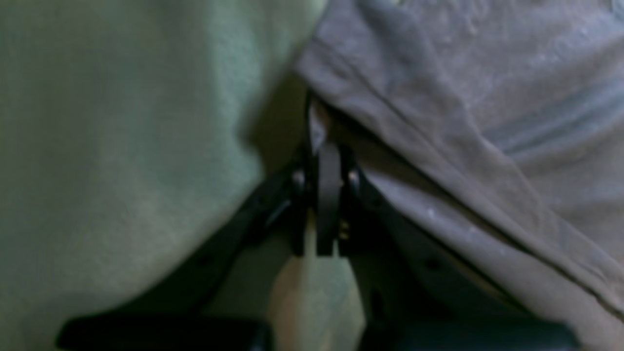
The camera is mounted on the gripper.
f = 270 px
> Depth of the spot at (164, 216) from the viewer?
0.109 m
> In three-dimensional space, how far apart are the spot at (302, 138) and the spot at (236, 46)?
0.050 m
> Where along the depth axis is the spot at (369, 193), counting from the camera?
0.089 m
